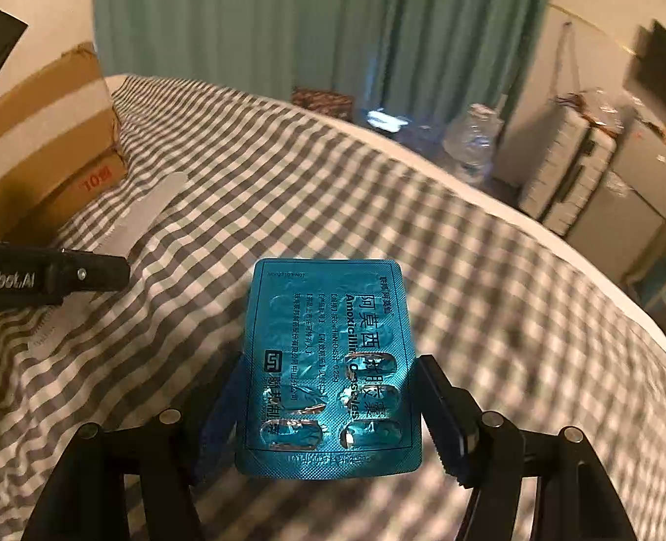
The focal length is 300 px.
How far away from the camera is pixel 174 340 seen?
0.15 meters

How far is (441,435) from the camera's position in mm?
77

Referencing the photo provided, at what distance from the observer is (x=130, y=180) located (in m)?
0.24

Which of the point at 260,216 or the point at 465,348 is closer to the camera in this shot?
the point at 465,348

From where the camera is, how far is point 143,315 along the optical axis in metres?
0.16

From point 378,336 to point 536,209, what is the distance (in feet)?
4.75

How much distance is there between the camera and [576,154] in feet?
2.94

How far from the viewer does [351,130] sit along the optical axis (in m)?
0.29

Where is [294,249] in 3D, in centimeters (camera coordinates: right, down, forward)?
(-2.5, -1.3, 19.4)

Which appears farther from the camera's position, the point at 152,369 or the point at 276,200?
the point at 276,200

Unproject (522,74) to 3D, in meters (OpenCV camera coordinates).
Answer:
(1.015, -1.059, 1.128)

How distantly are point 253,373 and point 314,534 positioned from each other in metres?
0.08

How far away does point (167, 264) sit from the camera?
179 mm

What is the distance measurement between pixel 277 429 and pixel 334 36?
176.0 centimetres

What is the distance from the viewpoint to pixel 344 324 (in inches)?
4.69

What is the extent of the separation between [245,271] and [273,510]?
0.14 meters

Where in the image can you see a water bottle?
(472,141)

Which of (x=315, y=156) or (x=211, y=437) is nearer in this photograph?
(x=211, y=437)
